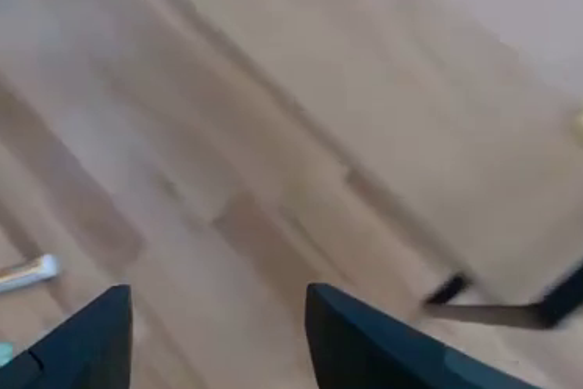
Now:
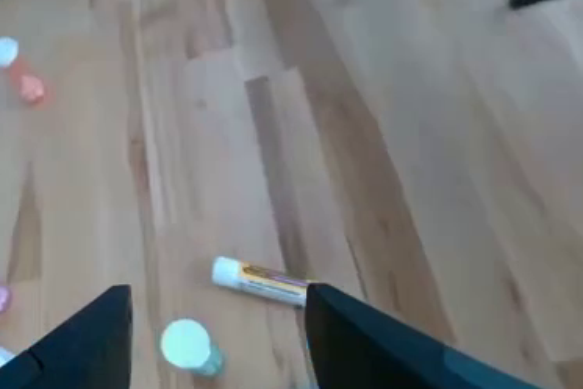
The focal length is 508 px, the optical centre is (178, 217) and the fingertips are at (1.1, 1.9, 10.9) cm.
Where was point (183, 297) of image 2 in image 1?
out of view
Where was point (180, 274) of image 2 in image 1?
out of view
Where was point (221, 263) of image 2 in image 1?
out of view
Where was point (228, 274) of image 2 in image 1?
out of view
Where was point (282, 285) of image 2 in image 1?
[24, 272]
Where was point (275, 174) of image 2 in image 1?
out of view
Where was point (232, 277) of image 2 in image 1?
out of view
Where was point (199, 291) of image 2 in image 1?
out of view
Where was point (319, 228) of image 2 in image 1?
[32, 215]
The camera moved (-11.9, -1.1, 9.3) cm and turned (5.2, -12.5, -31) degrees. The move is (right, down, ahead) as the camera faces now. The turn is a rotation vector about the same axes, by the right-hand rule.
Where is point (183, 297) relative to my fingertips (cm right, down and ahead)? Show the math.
In image 1: out of view, so can't triangulate
Estimated depth ≈ 34.9 cm
Right of the camera = (x − centre x) × depth / focal length = (183 − 178) × 34.9 / 508 = 0.3 cm
Down from the camera = (y − centre y) × depth / focal length = (297 − 217) × 34.9 / 508 = 5.5 cm
Offset = (right, down, depth) − fingertips = (0.3, 5.5, 34.9) − (1.1, 1.9, 10.9) = (-0.8, 3.6, 24.0) cm
Is that point where the fingertips would close? no
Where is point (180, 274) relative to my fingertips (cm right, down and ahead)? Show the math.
In image 1: out of view, so can't triangulate
Estimated depth ≈ 35.6 cm
Right of the camera = (x − centre x) × depth / focal length = (180 − 178) × 35.6 / 508 = 0.1 cm
Down from the camera = (y − centre y) × depth / focal length = (274 − 217) × 35.6 / 508 = 4.0 cm
Offset = (right, down, depth) − fingertips = (0.1, 4.0, 35.6) − (1.1, 1.9, 10.9) = (-1.0, 2.1, 24.7) cm
Is that point where the fingertips would close? no
